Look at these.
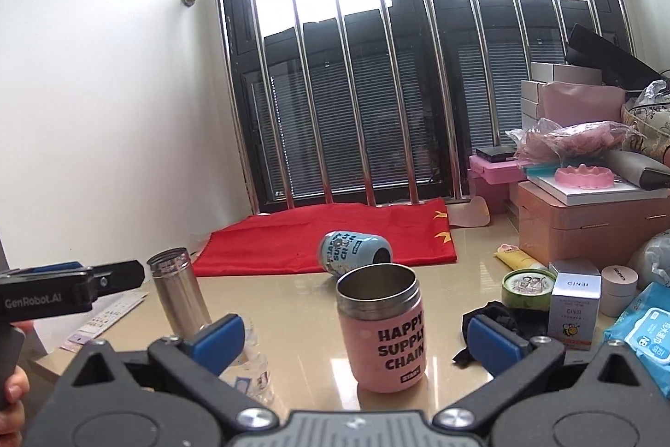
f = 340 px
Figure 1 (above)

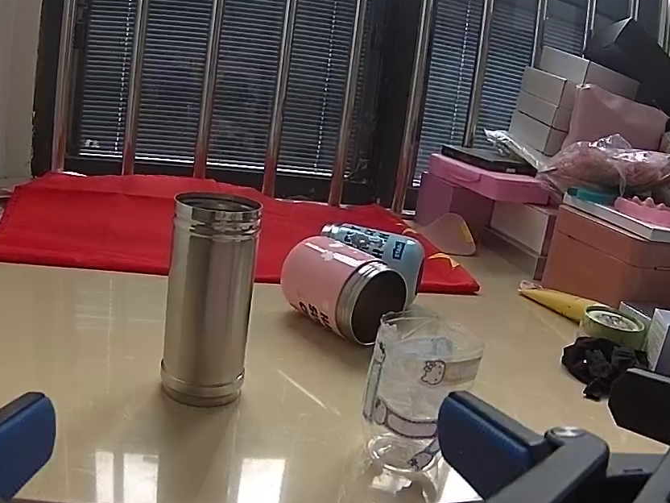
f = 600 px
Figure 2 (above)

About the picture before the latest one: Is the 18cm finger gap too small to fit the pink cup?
No
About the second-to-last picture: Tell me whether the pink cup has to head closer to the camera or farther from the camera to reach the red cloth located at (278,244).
Farther
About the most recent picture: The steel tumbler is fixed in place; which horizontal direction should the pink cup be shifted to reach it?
Left
